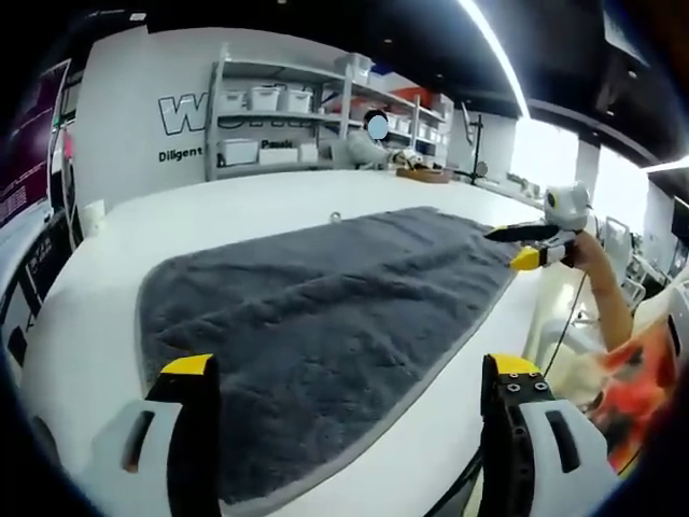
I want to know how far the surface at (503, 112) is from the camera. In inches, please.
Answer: About 149.2 in.
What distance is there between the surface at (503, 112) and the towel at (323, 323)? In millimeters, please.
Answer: Estimated: 6400 mm.
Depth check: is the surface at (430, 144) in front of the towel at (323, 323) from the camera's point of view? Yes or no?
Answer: No.
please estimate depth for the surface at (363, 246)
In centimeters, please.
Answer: Depth: 34.5 cm.
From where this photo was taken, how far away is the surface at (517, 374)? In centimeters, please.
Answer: I'd estimate 6.9 cm.
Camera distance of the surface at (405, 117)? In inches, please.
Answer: Somewhere near 125.1 in.
